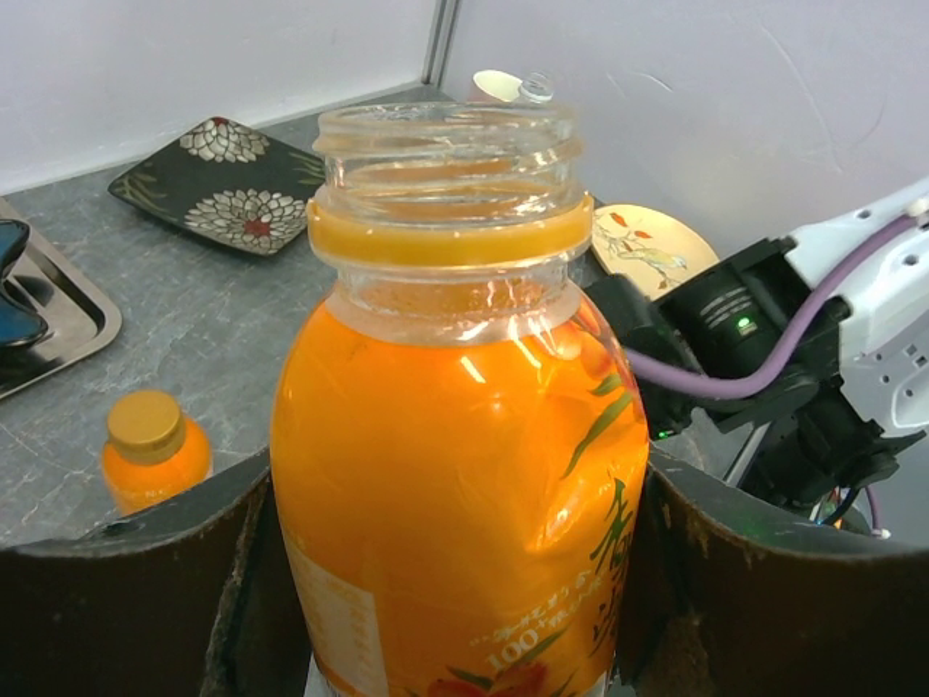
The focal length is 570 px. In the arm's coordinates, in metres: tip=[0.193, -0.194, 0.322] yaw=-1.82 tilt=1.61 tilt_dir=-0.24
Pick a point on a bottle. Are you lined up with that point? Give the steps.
Bottle: at (457, 479)
Going straight down, the gripper lands at: (360, 681)
Gap right in the image ≈ -0.014 m (measured in the arm's xy plane; from this camera angle, the point appears right of the landing spot)
Gap up in the image ≈ -0.049 m (measured in the arm's xy plane; from this camera angle, the point appears above the landing spot)
Image right, in the arm's axes = (cos(yaw), sin(yaw)) = (cos(-1.82), sin(-1.82)) = (-0.247, -0.969)
Image up, in the arm's axes = (-sin(yaw), cos(yaw)) = (0.969, -0.247)
Move = gap right × image right + gap up × image up = -0.014 × (-0.247, -0.969) + (-0.049) × (0.969, -0.247) = (-0.044, 0.026) m
Goal = tip + move = (0.193, -0.194) + (-0.044, 0.026) = (0.149, -0.168) m
Length of the move = √((-0.044)² + 0.026²) = 0.051 m
Lined up (within 0.02 m)? 0.051 ≥ 0.02, so no
